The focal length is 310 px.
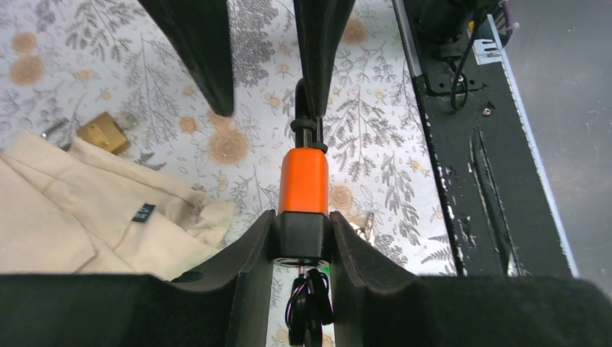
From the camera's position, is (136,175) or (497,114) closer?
(136,175)

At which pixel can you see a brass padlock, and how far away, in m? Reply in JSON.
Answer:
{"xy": [105, 131], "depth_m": 0.341}

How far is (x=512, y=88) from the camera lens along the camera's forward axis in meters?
0.393

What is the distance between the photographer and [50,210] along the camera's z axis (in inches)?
11.29

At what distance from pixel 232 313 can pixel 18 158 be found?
14.55 inches

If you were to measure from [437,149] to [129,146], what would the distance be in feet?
1.186

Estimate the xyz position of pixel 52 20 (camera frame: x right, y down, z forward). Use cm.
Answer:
(-32.4, -19.8, 39.0)

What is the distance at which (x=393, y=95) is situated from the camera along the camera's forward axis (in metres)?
0.386

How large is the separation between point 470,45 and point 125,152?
1.406ft

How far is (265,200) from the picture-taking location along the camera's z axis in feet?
1.142

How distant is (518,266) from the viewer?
0.339 meters

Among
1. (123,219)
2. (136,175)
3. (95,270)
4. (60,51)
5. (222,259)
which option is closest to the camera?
(222,259)

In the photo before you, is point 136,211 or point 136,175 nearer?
point 136,211

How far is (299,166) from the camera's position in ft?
0.383

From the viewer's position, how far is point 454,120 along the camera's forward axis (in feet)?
1.244

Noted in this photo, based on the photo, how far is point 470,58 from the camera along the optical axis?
0.396 meters

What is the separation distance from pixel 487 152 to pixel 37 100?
0.540 metres

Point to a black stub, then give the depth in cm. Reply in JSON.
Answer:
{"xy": [306, 123], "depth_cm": 12.8}

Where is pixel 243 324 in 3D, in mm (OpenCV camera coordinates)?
(-13, 30, 64)
